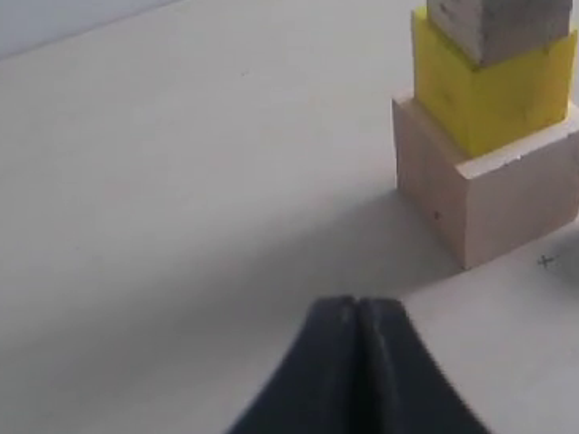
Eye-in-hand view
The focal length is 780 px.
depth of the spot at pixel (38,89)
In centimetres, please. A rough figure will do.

Roughly 61 cm from the viewpoint.

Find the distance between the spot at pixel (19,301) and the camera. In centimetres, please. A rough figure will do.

Looks like 48 cm.

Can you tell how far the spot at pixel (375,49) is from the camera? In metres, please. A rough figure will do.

The camera is 0.59 m from the spot at pixel (375,49).

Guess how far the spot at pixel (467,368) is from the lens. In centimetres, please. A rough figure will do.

The spot at pixel (467,368) sits about 41 cm away.

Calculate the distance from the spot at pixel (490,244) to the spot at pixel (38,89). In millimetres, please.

About 371 mm, straight-line.

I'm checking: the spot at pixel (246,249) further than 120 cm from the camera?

no

